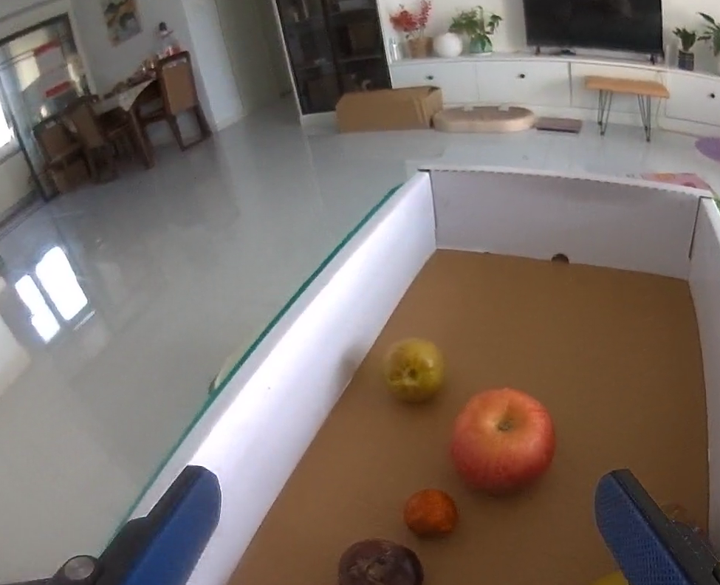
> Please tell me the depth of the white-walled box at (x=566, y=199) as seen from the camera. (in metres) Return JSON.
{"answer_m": 0.41}
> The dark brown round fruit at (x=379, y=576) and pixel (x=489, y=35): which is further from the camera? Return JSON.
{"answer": "pixel (x=489, y=35)"}
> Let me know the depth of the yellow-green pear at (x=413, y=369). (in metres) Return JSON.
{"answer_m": 0.32}
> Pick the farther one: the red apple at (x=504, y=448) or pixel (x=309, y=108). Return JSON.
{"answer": "pixel (x=309, y=108)"}
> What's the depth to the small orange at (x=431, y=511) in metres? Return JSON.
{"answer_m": 0.24}
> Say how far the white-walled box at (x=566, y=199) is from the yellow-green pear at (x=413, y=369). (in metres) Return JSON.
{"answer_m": 0.24}
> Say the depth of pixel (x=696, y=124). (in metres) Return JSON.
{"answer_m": 2.02}
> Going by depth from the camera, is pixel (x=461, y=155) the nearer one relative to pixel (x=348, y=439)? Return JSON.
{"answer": false}
